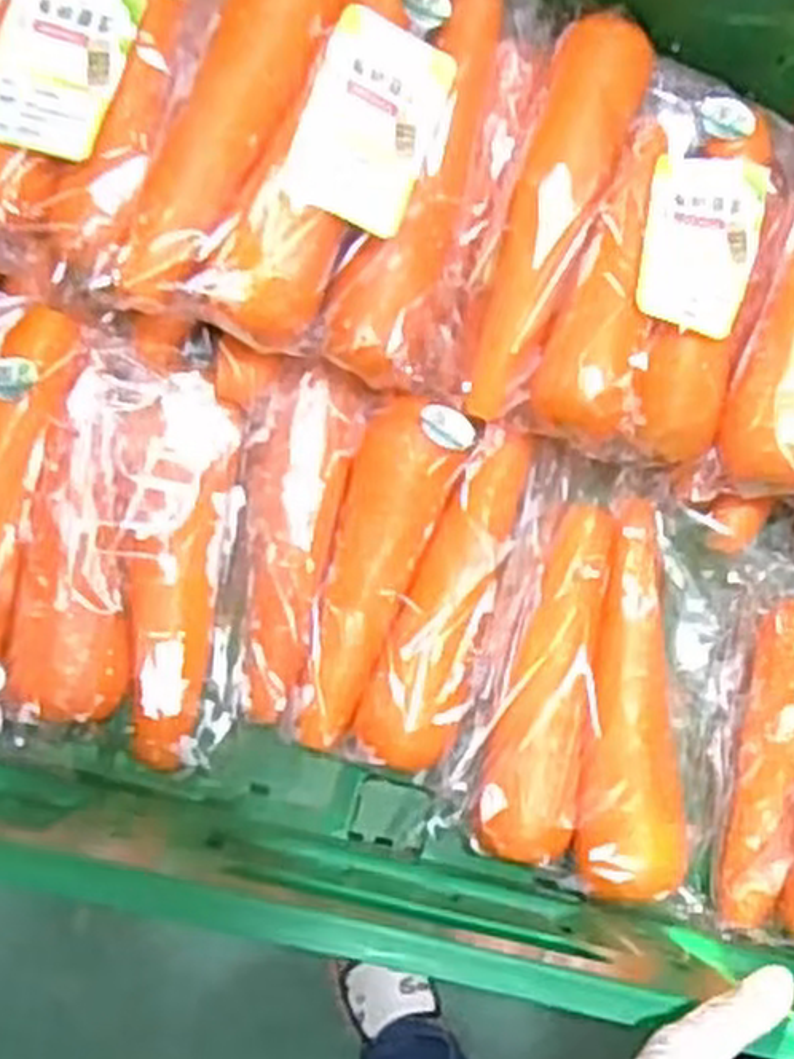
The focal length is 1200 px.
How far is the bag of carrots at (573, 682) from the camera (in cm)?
55.6
